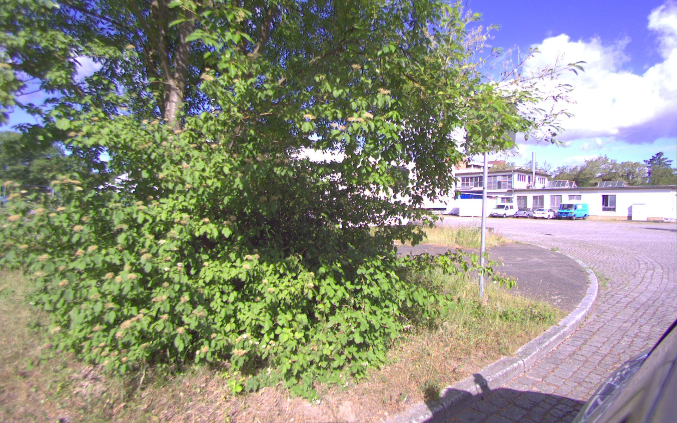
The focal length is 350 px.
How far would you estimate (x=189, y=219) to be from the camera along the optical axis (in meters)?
2.87

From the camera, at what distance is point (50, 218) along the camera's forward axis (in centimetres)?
219

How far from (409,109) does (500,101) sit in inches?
23.5

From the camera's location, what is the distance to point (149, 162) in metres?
2.47

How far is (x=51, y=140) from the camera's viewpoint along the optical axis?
7.15 feet

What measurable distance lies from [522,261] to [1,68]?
33.1ft

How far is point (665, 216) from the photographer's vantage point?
42.0 metres

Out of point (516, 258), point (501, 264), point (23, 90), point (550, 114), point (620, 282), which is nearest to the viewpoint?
point (23, 90)

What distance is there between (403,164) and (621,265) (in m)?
9.86

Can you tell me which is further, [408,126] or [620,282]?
[620,282]

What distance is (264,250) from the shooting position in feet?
14.2

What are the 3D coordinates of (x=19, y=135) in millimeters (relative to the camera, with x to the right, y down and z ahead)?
(-1979, -437, 2202)

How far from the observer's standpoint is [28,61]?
246cm

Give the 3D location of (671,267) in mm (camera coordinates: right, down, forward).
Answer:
(8775, 1495, 9094)

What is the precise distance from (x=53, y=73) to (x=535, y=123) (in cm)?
340

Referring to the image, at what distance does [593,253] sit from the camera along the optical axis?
1150 cm

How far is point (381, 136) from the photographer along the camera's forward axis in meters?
2.33

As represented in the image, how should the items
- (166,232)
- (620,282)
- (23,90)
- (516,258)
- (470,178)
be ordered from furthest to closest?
(470,178)
(516,258)
(620,282)
(23,90)
(166,232)

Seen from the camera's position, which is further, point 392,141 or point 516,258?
point 516,258

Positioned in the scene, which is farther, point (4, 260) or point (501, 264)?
point (501, 264)

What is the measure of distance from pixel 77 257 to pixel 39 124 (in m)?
0.89

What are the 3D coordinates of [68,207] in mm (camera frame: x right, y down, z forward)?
(-1648, 0, 2173)

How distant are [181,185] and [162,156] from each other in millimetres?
682
